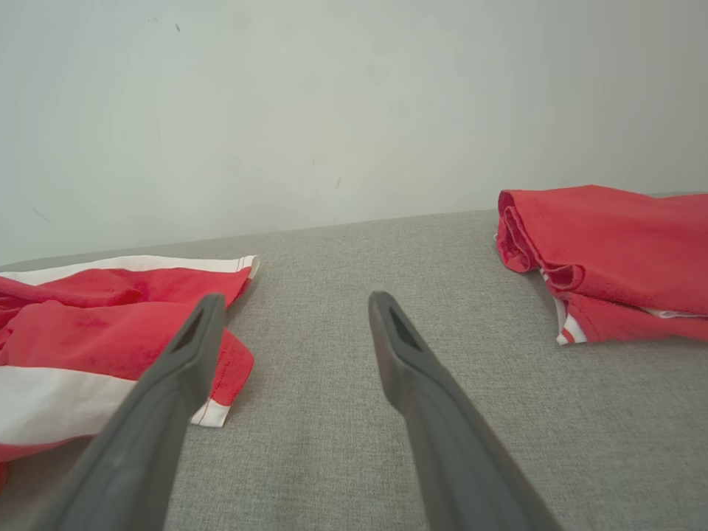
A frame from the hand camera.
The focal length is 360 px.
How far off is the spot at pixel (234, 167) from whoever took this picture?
approximately 52.3cm

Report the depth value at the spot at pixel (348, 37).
approximately 43.4cm

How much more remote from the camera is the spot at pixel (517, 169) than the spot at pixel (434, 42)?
approximately 7.3cm

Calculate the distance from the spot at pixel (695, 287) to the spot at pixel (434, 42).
approximately 36.8cm

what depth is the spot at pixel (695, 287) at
approximately 20.2cm

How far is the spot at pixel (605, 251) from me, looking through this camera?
approximately 23.1cm

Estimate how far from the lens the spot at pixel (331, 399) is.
approximately 19.4cm

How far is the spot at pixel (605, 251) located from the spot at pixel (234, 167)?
approximately 45.7cm

